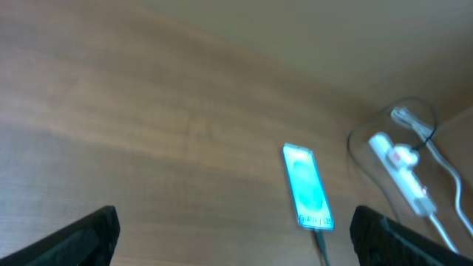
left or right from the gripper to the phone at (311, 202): right
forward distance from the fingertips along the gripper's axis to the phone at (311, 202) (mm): 222
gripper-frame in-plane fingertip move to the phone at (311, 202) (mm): 118 right / 193 down
